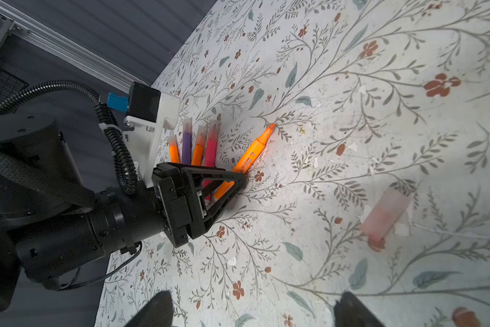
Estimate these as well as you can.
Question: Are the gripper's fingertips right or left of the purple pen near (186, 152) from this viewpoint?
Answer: Right.

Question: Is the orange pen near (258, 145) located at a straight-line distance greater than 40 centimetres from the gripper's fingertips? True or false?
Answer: False.

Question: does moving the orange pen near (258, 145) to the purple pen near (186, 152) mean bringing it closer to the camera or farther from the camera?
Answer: Farther.

